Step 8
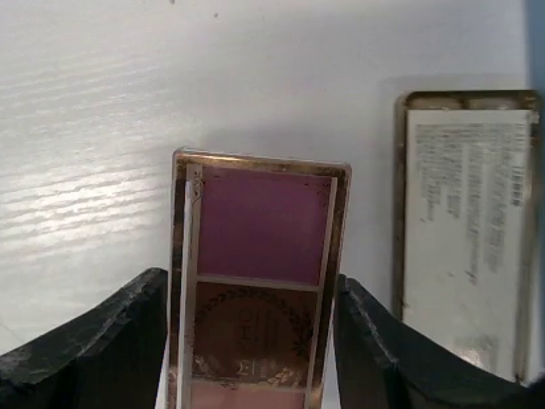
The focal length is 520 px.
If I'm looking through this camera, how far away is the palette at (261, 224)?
About 14.0 centimeters
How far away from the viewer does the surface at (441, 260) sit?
About 18.9 centimeters
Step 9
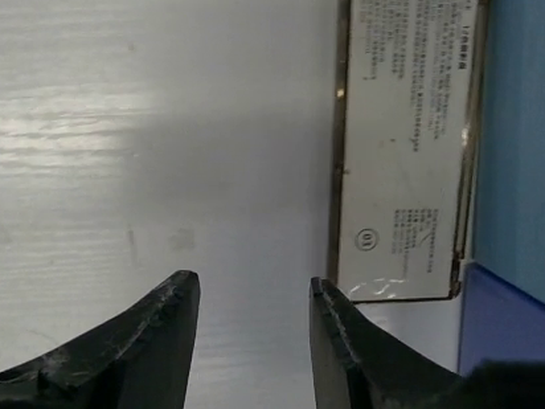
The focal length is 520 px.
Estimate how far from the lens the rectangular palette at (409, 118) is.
About 18.4 centimeters
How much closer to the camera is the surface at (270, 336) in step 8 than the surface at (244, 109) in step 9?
3.9 centimeters
